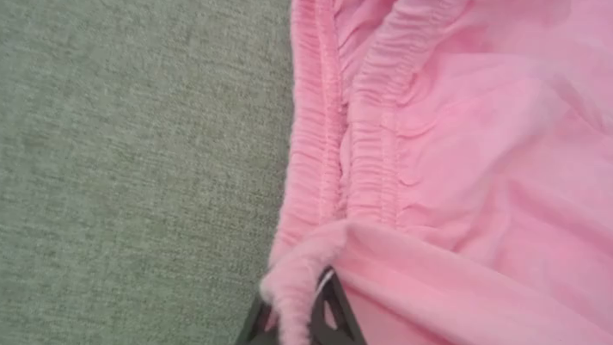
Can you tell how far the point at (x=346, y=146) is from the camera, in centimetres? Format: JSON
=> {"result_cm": 14.2}
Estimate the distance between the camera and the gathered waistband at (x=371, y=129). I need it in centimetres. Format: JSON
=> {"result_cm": 14.5}
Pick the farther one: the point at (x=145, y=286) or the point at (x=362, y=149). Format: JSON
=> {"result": "point at (x=362, y=149)"}
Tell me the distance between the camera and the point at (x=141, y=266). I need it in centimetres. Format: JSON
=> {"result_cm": 11.9}
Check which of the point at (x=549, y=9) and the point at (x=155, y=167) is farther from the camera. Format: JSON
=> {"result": "point at (x=549, y=9)"}
